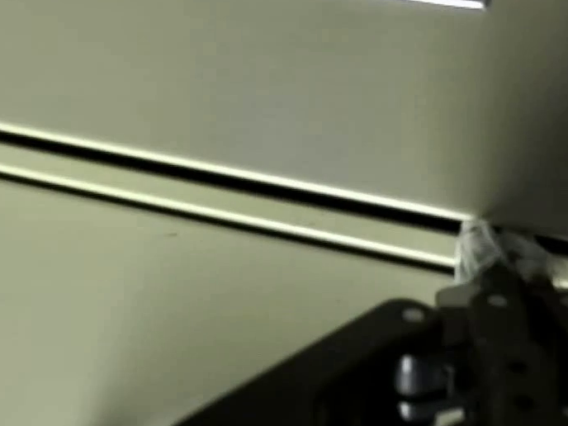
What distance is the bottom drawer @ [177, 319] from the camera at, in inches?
7.6 in
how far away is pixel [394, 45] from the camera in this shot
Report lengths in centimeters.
18.8 cm
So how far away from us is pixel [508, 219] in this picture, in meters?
0.165 m
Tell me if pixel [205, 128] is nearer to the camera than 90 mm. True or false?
False
